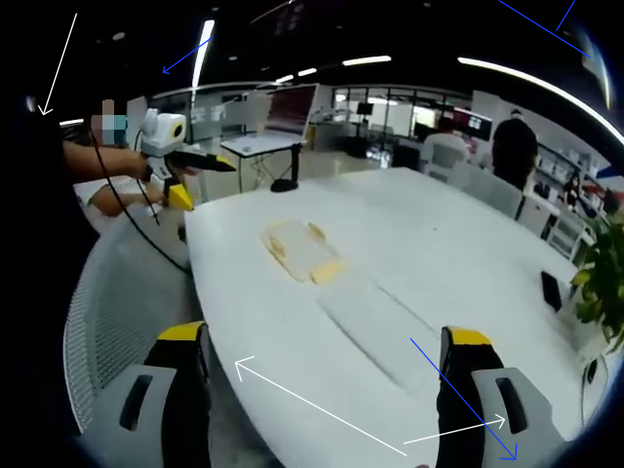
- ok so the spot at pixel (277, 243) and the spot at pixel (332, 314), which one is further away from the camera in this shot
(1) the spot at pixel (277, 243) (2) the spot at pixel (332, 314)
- (1) the spot at pixel (277, 243)
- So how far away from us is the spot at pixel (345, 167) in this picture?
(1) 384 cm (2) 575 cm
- (1) 384 cm
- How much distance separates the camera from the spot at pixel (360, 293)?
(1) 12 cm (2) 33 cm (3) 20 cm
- (2) 33 cm
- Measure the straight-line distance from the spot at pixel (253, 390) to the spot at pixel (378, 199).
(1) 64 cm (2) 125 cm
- (1) 64 cm
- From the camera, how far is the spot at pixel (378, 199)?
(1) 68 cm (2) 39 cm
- (1) 68 cm
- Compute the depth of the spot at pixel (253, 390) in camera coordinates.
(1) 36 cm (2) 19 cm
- (2) 19 cm
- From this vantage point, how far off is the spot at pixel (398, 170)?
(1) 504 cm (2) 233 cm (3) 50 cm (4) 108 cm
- (4) 108 cm
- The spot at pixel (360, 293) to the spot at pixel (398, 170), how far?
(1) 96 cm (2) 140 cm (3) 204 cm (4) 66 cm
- (1) 96 cm
